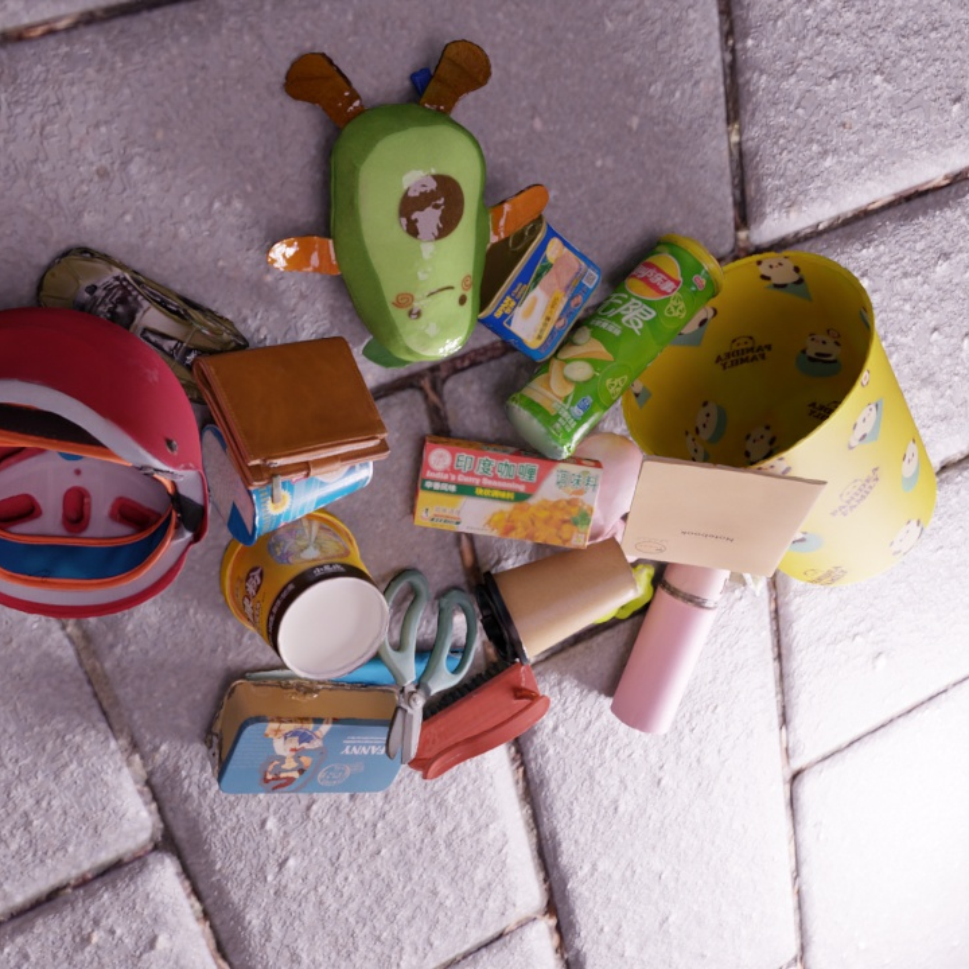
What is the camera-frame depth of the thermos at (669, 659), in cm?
126.6
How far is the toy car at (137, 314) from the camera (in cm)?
89.5
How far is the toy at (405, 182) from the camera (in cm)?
93.2
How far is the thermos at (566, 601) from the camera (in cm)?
113.0
